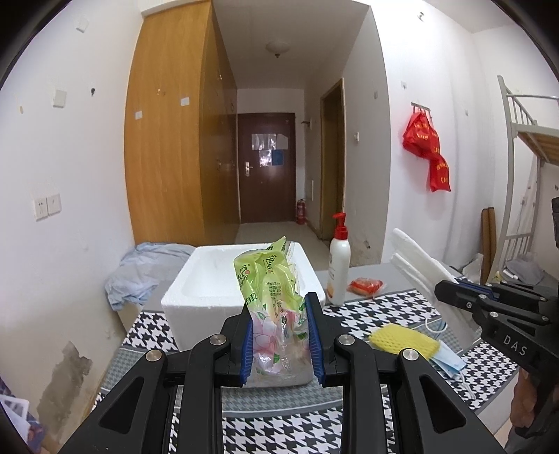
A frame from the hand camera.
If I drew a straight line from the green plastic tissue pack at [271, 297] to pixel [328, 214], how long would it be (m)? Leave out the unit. 2.93
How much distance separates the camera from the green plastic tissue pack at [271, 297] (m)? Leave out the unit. 0.11
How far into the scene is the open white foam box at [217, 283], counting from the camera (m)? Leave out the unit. 0.36
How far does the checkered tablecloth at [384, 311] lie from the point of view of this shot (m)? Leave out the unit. 0.42
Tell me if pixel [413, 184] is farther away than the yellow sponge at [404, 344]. yes
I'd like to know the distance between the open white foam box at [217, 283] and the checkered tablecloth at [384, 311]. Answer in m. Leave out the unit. 0.35
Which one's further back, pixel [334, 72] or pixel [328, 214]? pixel [328, 214]
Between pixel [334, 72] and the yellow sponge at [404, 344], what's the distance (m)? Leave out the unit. 2.70
